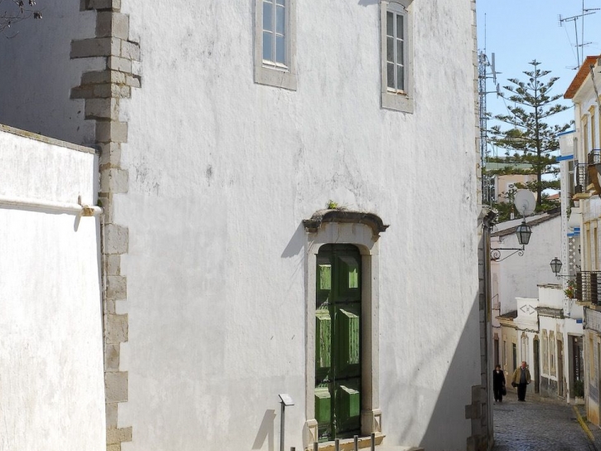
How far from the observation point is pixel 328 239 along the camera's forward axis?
1185cm

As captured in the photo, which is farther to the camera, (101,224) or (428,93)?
(428,93)

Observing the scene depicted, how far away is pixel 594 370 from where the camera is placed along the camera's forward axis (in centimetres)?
2454

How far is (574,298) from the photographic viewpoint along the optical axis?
26.9 metres

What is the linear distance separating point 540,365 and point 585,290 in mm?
10541

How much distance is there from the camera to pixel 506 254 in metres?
39.2

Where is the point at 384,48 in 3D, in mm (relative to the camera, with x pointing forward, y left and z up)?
(12697, -1088, 2299)

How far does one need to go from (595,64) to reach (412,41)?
10.6 meters

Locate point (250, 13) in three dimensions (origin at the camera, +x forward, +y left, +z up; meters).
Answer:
(11.06, 0.56, 2.40)

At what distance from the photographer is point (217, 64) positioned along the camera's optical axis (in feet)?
35.1

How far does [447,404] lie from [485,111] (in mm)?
33123

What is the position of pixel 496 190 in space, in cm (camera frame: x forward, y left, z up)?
(4867, -978, 175)

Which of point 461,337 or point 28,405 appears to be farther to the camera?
point 461,337

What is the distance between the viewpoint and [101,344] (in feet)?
30.7

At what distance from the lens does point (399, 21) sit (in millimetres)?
13033

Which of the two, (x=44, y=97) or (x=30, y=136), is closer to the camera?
(x=30, y=136)

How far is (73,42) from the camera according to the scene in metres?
9.77

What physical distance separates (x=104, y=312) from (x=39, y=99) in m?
2.31

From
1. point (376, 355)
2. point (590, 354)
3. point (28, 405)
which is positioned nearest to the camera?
point (28, 405)

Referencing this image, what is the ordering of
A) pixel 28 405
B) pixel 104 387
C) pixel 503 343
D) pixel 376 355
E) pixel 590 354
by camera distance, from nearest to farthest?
pixel 28 405 → pixel 104 387 → pixel 376 355 → pixel 590 354 → pixel 503 343

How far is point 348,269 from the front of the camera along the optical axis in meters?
12.3

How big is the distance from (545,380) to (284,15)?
24.5 metres

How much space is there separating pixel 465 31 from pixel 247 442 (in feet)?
22.5
